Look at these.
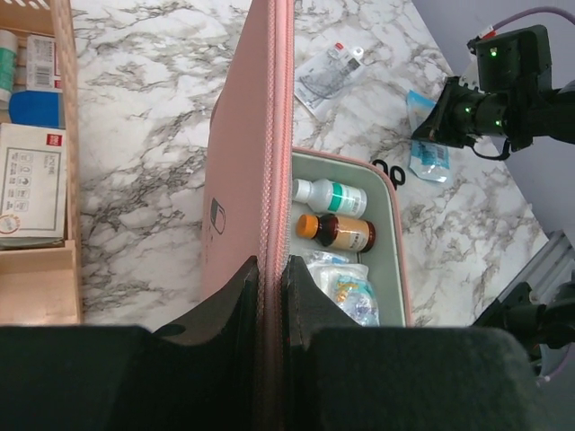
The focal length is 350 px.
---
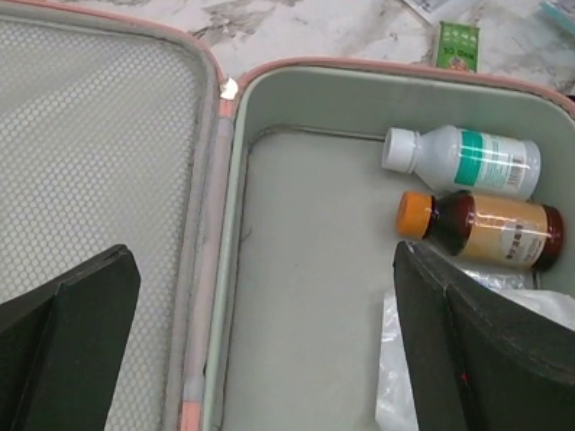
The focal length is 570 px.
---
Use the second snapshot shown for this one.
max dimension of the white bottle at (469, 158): 4.1 in
